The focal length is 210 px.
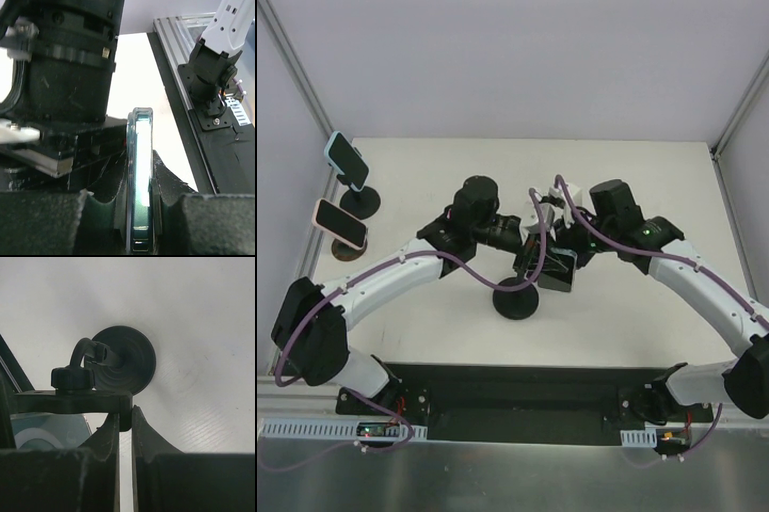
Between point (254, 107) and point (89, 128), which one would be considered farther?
point (254, 107)

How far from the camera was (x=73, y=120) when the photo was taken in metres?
0.120

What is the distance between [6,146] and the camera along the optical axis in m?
0.097

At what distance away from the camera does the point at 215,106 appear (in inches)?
18.09

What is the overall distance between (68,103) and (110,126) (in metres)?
0.029

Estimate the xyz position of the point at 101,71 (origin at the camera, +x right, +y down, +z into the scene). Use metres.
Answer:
(-0.015, -0.032, 0.121)

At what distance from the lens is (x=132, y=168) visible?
0.098 metres

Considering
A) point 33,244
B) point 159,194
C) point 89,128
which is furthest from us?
point 89,128

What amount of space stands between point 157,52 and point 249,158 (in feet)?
1.186

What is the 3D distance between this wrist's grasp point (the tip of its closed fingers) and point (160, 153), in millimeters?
280

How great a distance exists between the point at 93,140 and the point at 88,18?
64 millimetres

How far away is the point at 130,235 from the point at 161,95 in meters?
0.435

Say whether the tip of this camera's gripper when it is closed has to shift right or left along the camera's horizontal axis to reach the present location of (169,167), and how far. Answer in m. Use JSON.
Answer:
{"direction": "right", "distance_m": 0.073}

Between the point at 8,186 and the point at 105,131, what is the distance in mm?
55

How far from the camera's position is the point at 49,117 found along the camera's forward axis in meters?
0.114

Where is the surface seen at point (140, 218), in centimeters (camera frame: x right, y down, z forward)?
(0.5, 3.9, 8.9)

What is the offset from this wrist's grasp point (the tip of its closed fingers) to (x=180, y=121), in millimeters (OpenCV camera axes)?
(110, -32, 311)

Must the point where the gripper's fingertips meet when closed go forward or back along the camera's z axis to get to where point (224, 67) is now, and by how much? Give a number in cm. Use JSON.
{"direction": "forward", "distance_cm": 20.9}

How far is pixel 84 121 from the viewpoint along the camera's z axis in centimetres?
12.5

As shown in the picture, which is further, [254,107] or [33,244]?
[254,107]

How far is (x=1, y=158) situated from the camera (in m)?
0.099

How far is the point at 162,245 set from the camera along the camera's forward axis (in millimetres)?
67

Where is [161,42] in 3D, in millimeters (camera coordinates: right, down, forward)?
(100, -245, 600)

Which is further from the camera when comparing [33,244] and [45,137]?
[45,137]

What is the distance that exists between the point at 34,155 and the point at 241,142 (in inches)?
17.02

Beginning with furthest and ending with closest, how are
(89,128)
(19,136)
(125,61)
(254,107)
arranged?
(125,61), (254,107), (89,128), (19,136)

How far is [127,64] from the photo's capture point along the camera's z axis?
1.811ft
